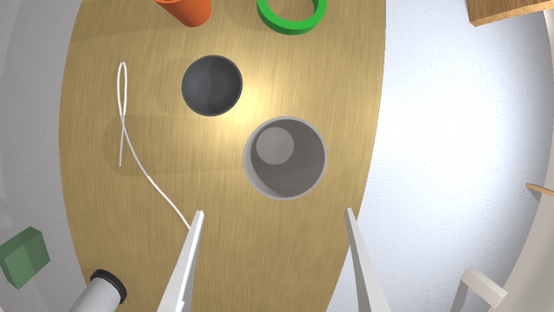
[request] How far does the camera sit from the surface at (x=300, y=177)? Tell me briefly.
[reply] About 25.9 cm.
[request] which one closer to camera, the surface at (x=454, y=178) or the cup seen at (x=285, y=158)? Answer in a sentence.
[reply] The cup seen at (x=285, y=158) is closer to the camera.
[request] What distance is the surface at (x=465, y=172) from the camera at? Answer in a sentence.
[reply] I'd estimate 123.8 cm.
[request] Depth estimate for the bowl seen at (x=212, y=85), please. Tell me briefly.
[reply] Somewhere near 29.2 cm.
